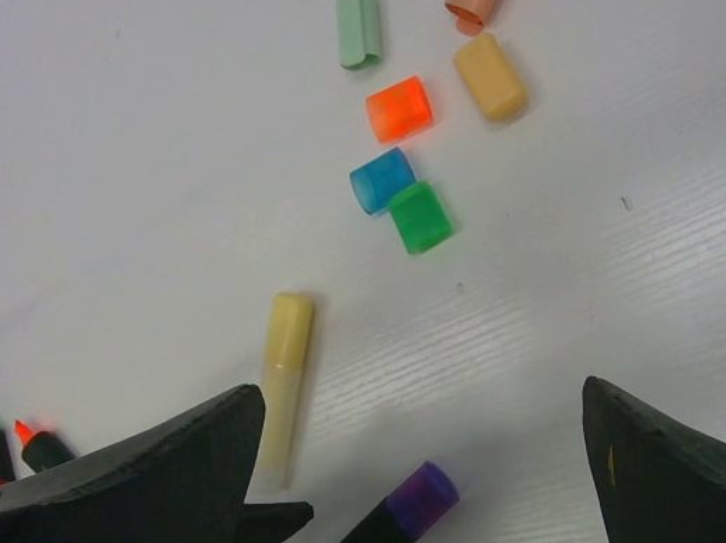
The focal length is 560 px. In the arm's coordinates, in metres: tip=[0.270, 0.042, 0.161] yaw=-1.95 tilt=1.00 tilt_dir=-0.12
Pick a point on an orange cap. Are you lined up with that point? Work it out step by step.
Orange cap: pixel (401, 108)
Spot straight below the gripper: (535, 379)
Error right in the image ≈ -0.062 m
Error up in the image ≈ 0.144 m
Image right, in the arm's axes = (cos(yaw), sin(yaw)) = (cos(-1.95), sin(-1.95)) = (-0.370, -0.929)
Image up, in the arm's axes = (-sin(yaw), cos(yaw)) = (0.929, -0.370)
Move = error right × image right + error up × image up = -0.062 × (-0.370, -0.929) + 0.144 × (0.929, -0.370) = (0.157, 0.004) m
Target = tip + move = (0.270, 0.042) + (0.157, 0.004) = (0.427, 0.046) m
Distance to move = √(0.157² + 0.004²) = 0.157 m
Lined up (within 0.02 m)? 0.157 ≥ 0.02, so no
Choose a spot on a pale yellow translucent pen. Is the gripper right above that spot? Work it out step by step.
Pale yellow translucent pen: pixel (292, 308)
Spot straight below the gripper: (535, 379)
Error right in the image ≈ -0.130 m
Error up in the image ≈ 0.041 m
Image right, in the arm's axes = (cos(yaw), sin(yaw)) = (cos(-1.95), sin(-1.95)) = (-0.370, -0.929)
Image up, in the arm's axes = (-sin(yaw), cos(yaw)) = (0.929, -0.370)
Move = error right × image right + error up × image up = -0.130 × (-0.370, -0.929) + 0.041 × (0.929, -0.370) = (0.086, 0.106) m
Target = tip + move = (0.270, 0.042) + (0.086, 0.106) = (0.356, 0.148) m
Distance to move = √(0.086² + 0.106²) = 0.136 m
Lined up (within 0.02 m)? 0.136 ≥ 0.02, so no
